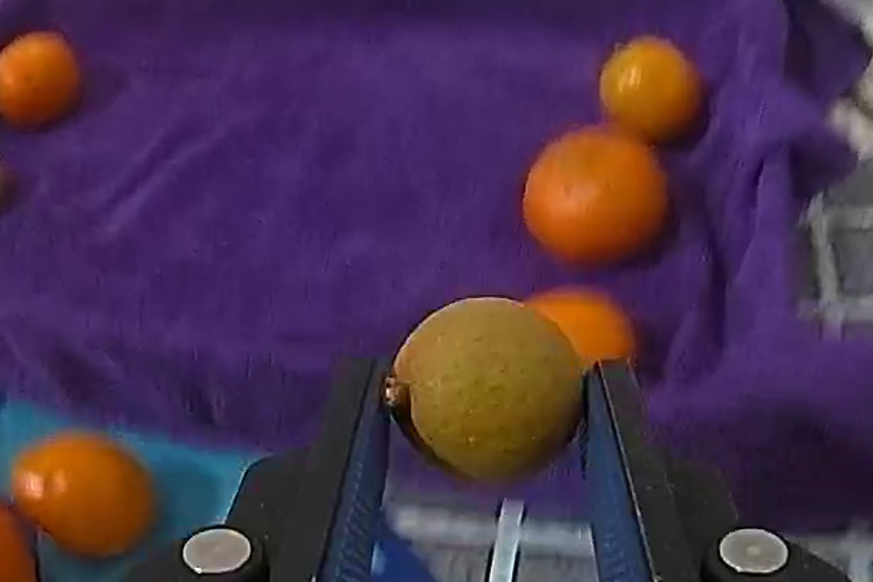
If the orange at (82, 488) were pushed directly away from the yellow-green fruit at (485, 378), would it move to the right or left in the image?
Left
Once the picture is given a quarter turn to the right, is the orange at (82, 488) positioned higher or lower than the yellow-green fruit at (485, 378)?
Higher
